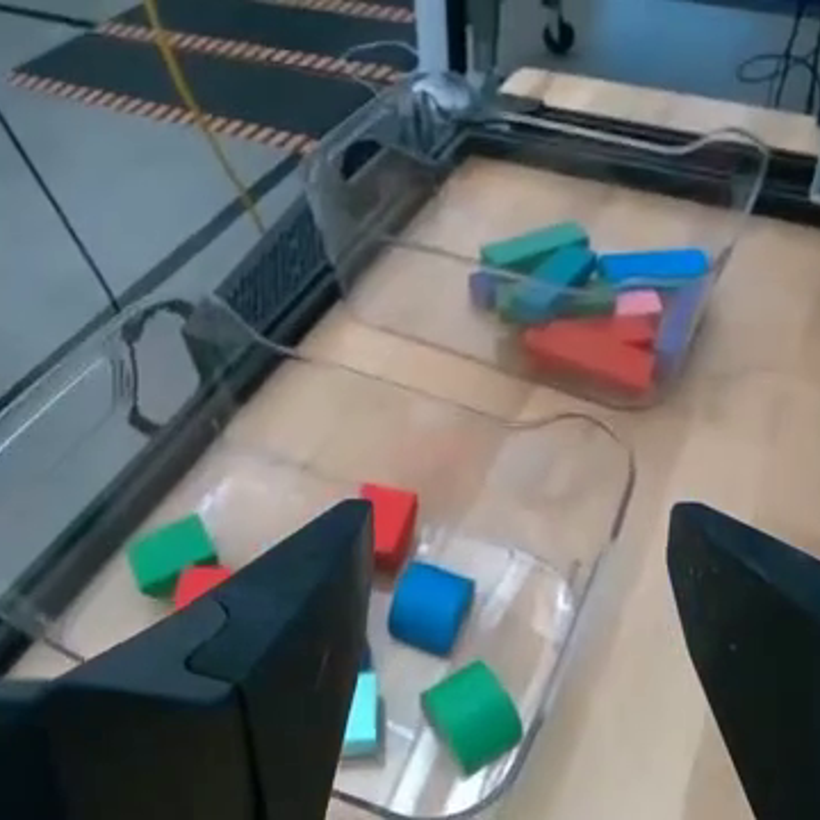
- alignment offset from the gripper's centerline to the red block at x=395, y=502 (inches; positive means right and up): [-1.6, -4.3]
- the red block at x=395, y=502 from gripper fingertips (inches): 10.4
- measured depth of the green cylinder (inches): 11.8
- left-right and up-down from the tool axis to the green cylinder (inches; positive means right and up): [-0.1, -6.2]
